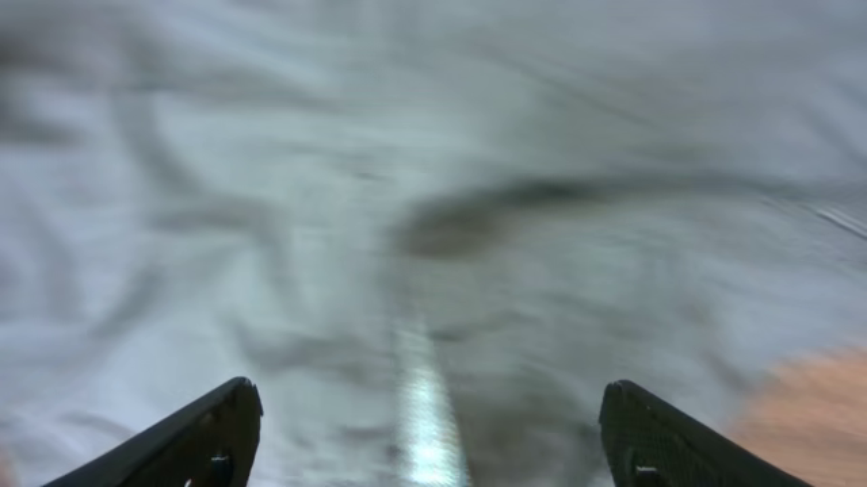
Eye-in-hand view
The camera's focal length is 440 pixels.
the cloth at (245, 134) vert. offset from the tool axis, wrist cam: Up 2.7 centimetres
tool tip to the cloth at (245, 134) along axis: 15.7 centimetres
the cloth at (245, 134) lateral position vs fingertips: Left 9.6 centimetres
